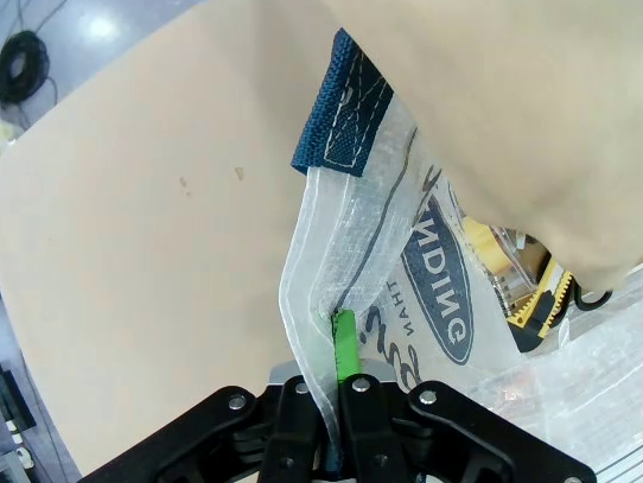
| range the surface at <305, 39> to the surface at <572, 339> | 36.1 centimeters. |
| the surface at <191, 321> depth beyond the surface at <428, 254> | 16.8 centimeters. |
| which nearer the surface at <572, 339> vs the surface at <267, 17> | The surface at <572, 339>. |
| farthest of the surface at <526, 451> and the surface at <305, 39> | The surface at <305, 39>. |
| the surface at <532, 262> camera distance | 31.2 centimeters. |
